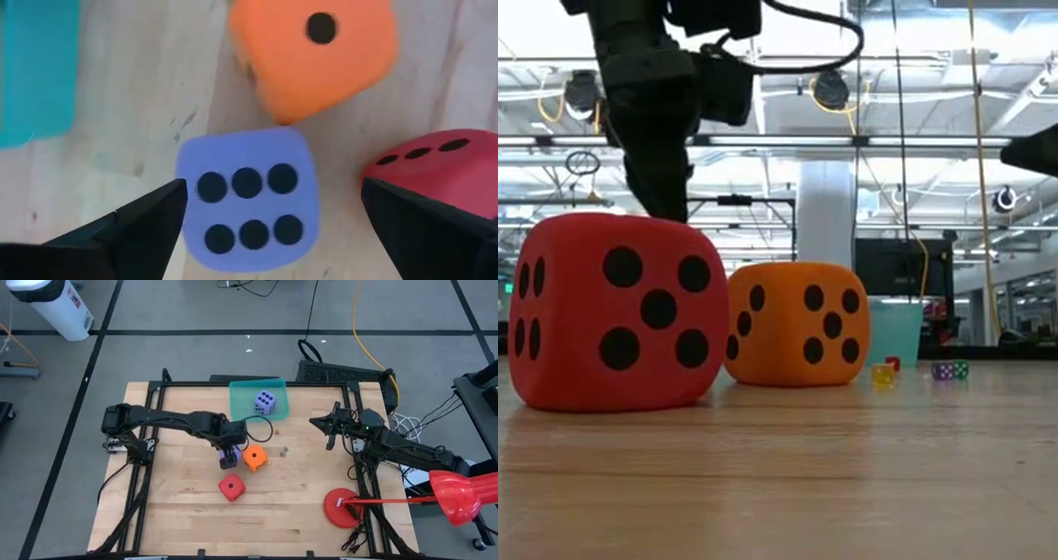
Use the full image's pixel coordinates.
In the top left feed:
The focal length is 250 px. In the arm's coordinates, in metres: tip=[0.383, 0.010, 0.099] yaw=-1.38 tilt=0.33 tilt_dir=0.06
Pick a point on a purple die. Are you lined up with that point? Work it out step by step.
Purple die: at (247, 199)
Spot straight below the gripper: (269, 178)
Gap right in the picture ≈ -0.011 m
Gap up in the picture ≈ -0.011 m
Picture right, in the arm's axes = (cos(yaw), sin(yaw)) = (cos(-1.38), sin(-1.38)) = (0.190, -0.982)
Picture up, in the arm's axes = (-sin(yaw), cos(yaw)) = (0.982, 0.190)
Move = gap right × picture right + gap up × picture up = -0.011 × (0.190, -0.982) + (-0.011) × (0.982, 0.190) = (-0.013, 0.009) m
New position = tip + move = (0.383, 0.010) + (-0.013, 0.009) = (0.370, 0.019) m
Distance to move = √((-0.013)² + 0.009²) = 0.016 m
Lined up (within 0.02 m)? 0.016 < 0.02, so yes
